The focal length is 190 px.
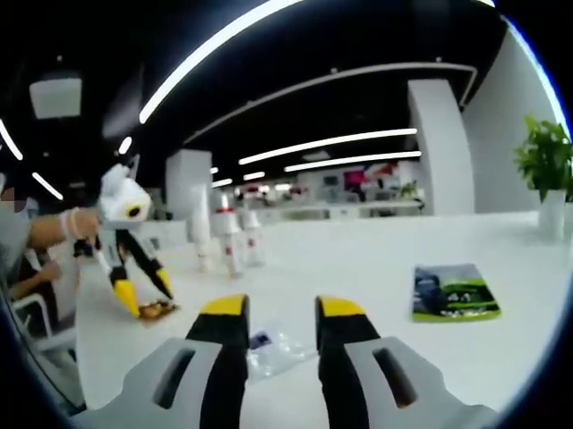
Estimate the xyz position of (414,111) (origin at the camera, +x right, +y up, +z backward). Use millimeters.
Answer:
(1985, 1579, -2064)

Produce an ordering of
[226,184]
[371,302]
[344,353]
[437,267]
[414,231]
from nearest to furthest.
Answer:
[344,353] → [371,302] → [437,267] → [414,231] → [226,184]

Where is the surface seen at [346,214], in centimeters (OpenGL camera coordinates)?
(80.5, 0.0, -236.0)

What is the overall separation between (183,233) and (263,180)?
3.45 m

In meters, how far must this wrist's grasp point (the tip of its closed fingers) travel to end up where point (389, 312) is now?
0.13

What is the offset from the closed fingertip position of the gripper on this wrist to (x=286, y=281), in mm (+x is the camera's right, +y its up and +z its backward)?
(-8, -56, -175)

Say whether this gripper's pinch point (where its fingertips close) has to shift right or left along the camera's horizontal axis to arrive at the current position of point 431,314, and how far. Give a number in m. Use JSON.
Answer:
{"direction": "right", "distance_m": 0.146}

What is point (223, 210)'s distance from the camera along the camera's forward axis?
431mm

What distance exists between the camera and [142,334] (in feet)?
0.46

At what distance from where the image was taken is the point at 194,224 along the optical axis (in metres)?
0.37

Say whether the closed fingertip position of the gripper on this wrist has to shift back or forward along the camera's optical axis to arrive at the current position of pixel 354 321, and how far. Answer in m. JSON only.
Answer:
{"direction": "back", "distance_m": 0.051}

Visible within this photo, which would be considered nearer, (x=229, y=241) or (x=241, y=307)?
(x=241, y=307)

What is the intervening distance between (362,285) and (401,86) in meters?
3.55

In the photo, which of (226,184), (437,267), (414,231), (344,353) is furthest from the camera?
(226,184)

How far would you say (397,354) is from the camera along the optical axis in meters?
0.05

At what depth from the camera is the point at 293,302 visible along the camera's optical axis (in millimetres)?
233

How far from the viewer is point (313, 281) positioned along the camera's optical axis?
29.6 centimetres

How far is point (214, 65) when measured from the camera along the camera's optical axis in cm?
201.1

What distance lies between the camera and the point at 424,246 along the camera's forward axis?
36.5cm

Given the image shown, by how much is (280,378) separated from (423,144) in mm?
3039

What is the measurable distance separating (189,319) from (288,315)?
12.5 cm

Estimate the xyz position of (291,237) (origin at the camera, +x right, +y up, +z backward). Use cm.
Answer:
(2.6, -8.2, -69.5)

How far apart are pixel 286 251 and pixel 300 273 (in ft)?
0.56

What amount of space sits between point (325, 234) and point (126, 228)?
23.92 inches

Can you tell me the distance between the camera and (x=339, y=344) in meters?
0.06

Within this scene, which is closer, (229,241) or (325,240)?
(229,241)
